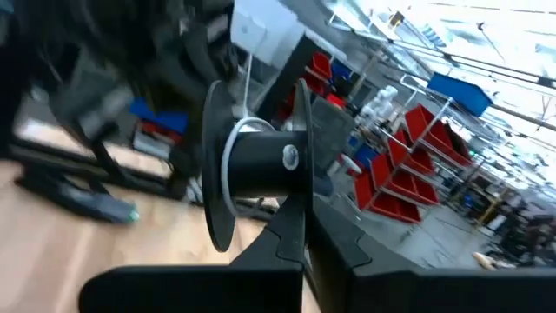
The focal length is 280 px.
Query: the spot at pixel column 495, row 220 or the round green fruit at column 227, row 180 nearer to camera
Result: No round green fruit in this image
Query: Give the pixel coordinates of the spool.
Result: column 253, row 163
